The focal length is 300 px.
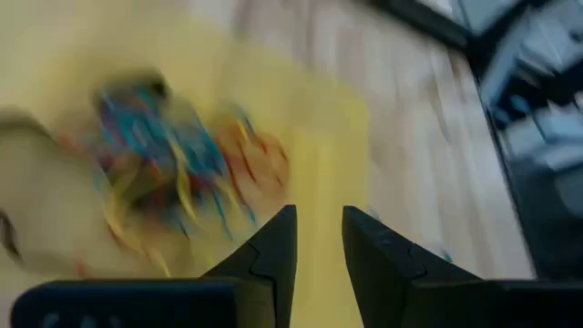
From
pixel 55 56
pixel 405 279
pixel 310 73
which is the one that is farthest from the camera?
pixel 310 73

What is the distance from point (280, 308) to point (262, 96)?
0.250m

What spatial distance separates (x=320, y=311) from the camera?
0.221 m

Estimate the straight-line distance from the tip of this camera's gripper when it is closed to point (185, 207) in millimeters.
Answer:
119

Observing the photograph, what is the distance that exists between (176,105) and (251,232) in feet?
0.403

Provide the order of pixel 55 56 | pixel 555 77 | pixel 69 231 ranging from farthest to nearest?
1. pixel 555 77
2. pixel 55 56
3. pixel 69 231

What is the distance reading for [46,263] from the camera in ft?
0.549

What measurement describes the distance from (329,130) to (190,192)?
0.162 metres

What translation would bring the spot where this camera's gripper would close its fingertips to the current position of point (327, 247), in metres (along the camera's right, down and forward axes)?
(0.018, 0.049, 0.138)

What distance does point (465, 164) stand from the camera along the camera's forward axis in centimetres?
38.7

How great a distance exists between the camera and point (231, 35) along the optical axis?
1.030ft

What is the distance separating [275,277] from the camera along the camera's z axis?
5.9cm

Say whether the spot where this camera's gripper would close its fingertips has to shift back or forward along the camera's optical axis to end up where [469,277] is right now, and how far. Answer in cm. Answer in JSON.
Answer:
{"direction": "back", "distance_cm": 5.0}

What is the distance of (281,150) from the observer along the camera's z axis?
0.892 ft

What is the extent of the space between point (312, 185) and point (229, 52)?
6.32 inches

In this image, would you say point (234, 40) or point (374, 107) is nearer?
point (234, 40)

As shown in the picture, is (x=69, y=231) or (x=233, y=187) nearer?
(x=69, y=231)

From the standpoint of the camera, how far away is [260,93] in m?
0.293

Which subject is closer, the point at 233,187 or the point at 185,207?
the point at 185,207

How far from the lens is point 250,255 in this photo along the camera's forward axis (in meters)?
0.068

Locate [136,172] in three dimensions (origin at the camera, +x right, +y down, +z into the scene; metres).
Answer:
(-0.098, 0.004, 0.182)

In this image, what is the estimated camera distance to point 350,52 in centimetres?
39.1

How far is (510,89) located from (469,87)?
0.519 feet

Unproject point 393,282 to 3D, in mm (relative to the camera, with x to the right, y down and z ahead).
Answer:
(22, 26, 65)

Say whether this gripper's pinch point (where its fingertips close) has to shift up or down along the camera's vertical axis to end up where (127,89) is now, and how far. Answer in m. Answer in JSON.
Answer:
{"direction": "up", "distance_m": 0.076}

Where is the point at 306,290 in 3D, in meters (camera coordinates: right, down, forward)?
(0.009, 0.094, 0.224)

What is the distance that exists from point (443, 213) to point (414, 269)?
30.1cm
